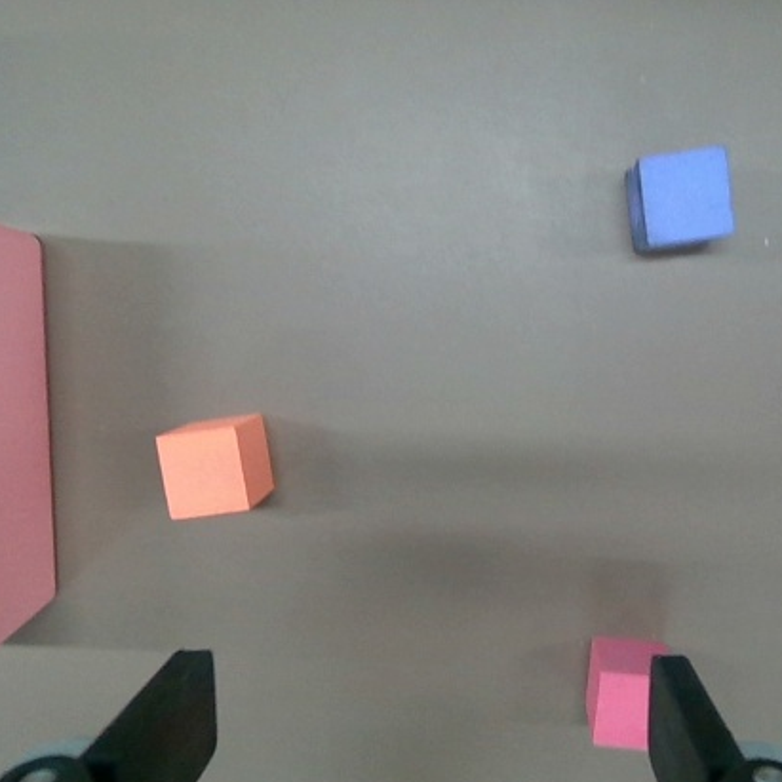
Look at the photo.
- fingertips → the block at column 215, row 461: 0.410 meters
- shift to point the fingers at the light blue foam cube at column 680, row 202: right: 0.143 meters, up: 0.161 meters
- forward reach from fingertips to the light blue foam cube at column 680, row 202: 0.347 meters
